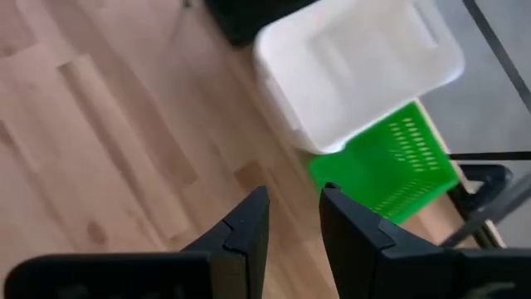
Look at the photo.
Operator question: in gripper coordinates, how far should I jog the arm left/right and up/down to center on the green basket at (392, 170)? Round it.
16 centimeters to the right and 10 centimeters down

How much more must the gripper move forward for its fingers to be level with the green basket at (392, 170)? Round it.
Approximately 24 centimeters

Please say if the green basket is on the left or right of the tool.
Right

